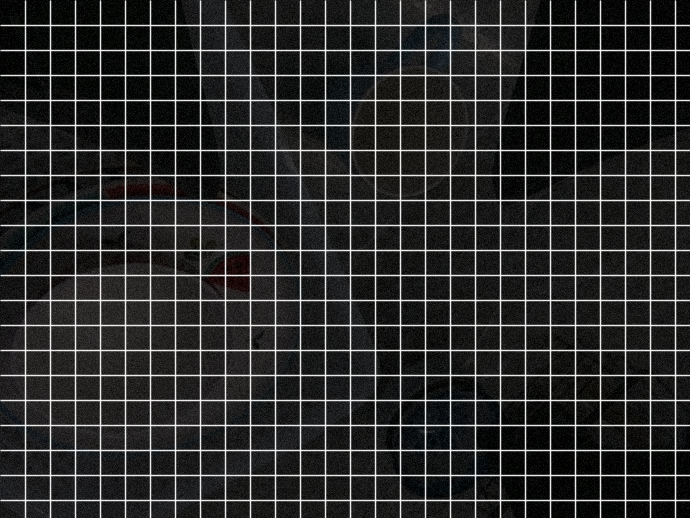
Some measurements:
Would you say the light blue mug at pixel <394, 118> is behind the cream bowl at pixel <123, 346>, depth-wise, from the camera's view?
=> Yep.
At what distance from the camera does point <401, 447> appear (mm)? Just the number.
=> 476
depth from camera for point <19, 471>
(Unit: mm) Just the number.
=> 321
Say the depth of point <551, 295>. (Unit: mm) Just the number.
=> 560
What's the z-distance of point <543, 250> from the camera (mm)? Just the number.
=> 526
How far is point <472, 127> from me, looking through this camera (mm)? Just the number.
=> 433
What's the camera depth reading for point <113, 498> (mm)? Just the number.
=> 366
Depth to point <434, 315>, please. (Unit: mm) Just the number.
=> 513
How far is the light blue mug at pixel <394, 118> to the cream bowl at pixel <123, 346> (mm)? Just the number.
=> 254
